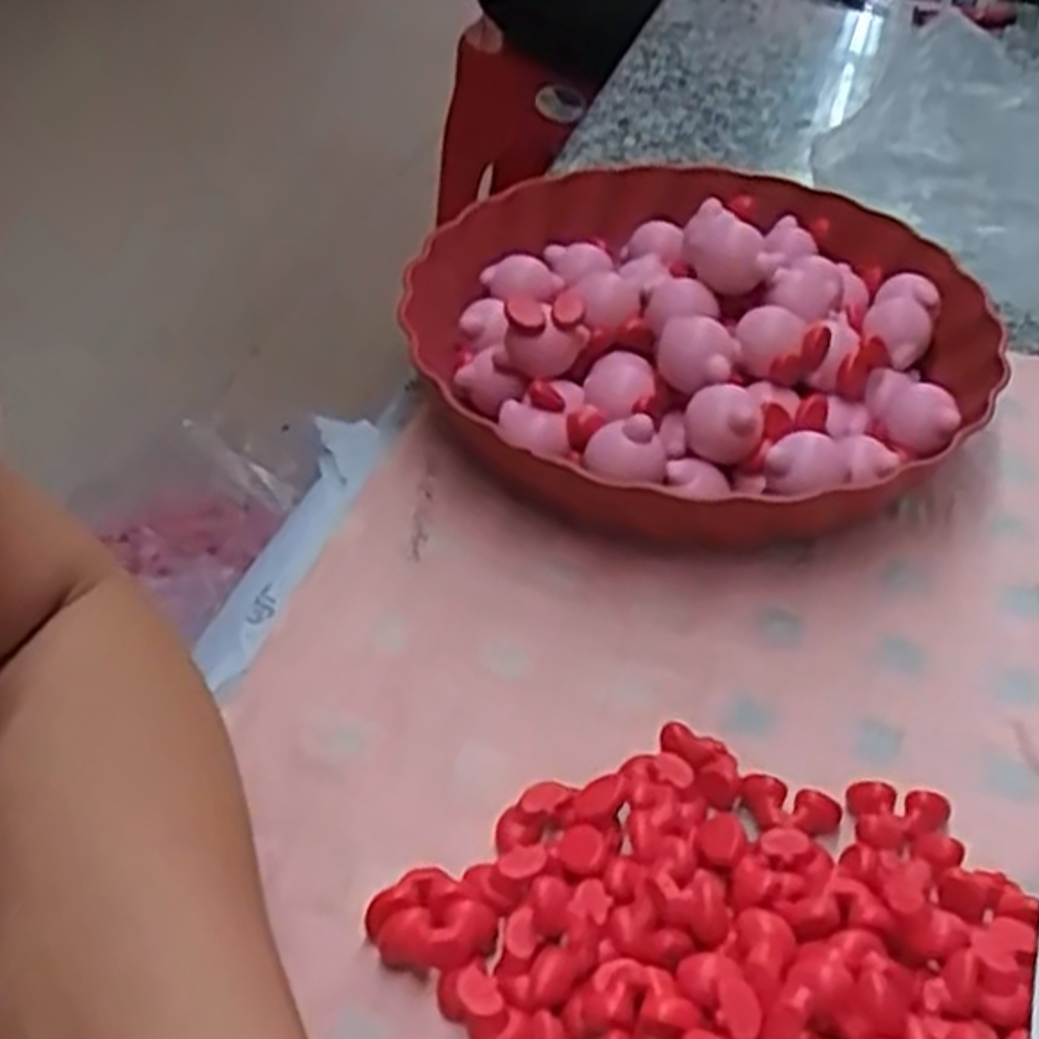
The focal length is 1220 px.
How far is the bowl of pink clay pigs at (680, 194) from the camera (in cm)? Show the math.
Edge pixels: (409, 354), (1006, 354)
Physical size ≈ 25.5 cm
Size in the image = 1006 − 409 = 597 px
Depth = focal length × physical size / size in the image = 1220 × 25.5 / 597 = 52.1 cm
